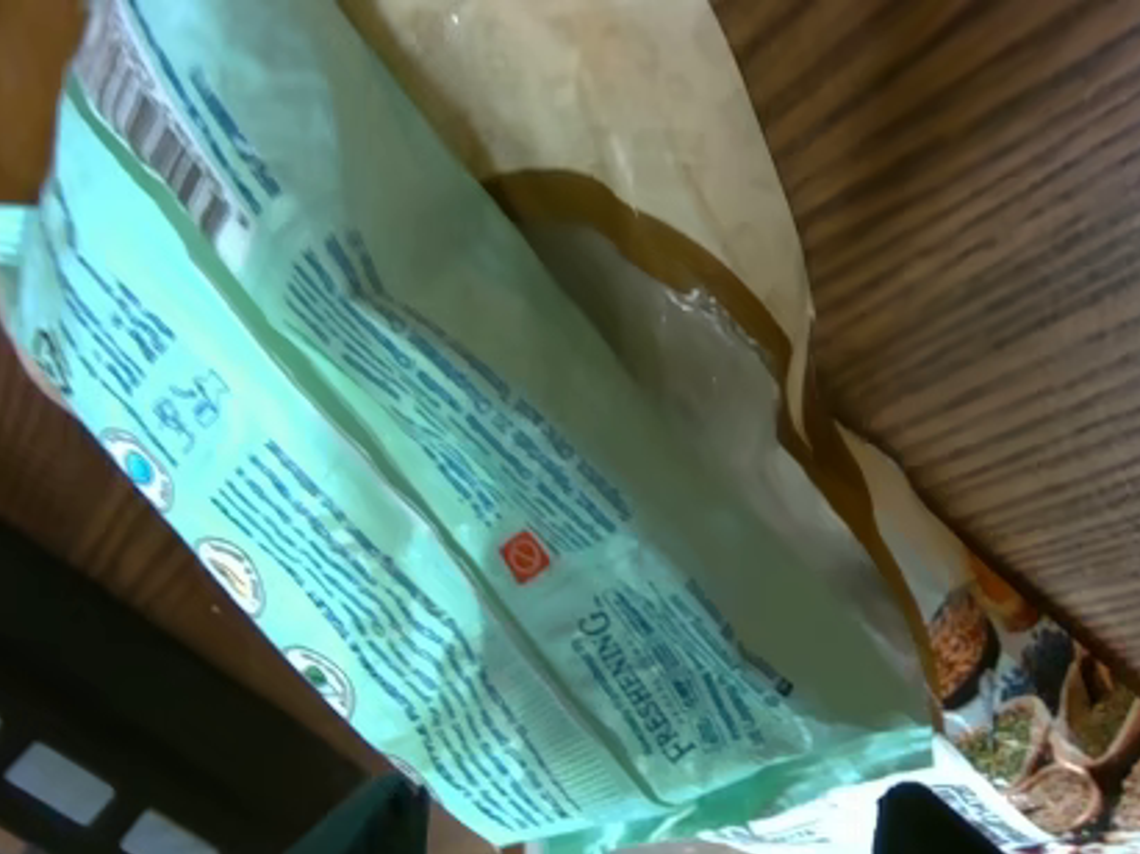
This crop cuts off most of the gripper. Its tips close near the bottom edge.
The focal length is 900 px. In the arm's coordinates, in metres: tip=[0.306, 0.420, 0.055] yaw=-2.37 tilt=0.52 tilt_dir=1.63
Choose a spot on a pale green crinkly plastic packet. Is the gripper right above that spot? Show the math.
Pale green crinkly plastic packet: at (298, 323)
Where the gripper would land: (711, 726)
Offset right in the picture ≈ -0.049 m
Offset up in the picture ≈ 0.039 m
Picture right, in the arm's axes = (cos(yaw), sin(yaw)) = (cos(-2.37), sin(-2.37)) = (-0.717, -0.697)
Picture up, in the arm's axes = (-sin(yaw), cos(yaw)) = (0.697, -0.717)
Move = offset right × picture right + offset up × picture up = -0.049 × (-0.717, -0.697) + 0.039 × (0.697, -0.717) = (0.062, 0.006) m
Target = tip + move = (0.306, 0.420) + (0.062, 0.006) = (0.368, 0.426) m
Distance to move = √(0.062² + 0.006²) = 0.062 m
Lined up (within 0.02 m)? 0.062 ≥ 0.02, so no
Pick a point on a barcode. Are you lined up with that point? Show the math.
Barcode: at (117, 81)
Where the gripper would land: (711, 726)
Offset right in the picture ≈ -0.068 m
Offset up in the picture ≈ 0.058 m
Picture right, in the arm's axes = (cos(yaw), sin(yaw)) = (cos(-2.37), sin(-2.37)) = (-0.717, -0.697)
Picture up, in the arm's axes = (-sin(yaw), cos(yaw)) = (0.697, -0.717)
Move = offset right × picture right + offset up × picture up = -0.068 × (-0.717, -0.697) + 0.058 × (0.697, -0.717) = (0.089, 0.006) m
Target = tip + move = (0.306, 0.420) + (0.089, 0.006) = (0.395, 0.426) m
Distance to move = √(0.089² + 0.006²) = 0.089 m
Lined up (within 0.02 m)? 0.089 ≥ 0.02, so no
